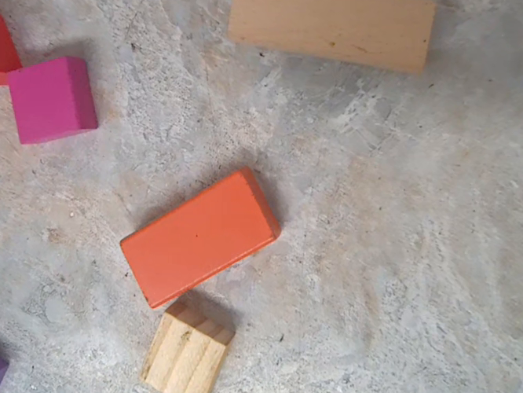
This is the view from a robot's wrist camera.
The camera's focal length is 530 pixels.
Operator: Would a gripper nudging the magenta cube at (48,89) straight to the image's closest side edge push it right or left?
[A] right
[B] left
Robot: B
Operator: Does the magenta cube at (48,89) appear somewhere other than left of the photo's centre?
[A] yes
[B] no
Robot: B
Operator: Would the orange block at (221,227) have a smaller row number than the small tan cube at (189,348) in an image array where row 0 is the top?
[A] no
[B] yes
Robot: B
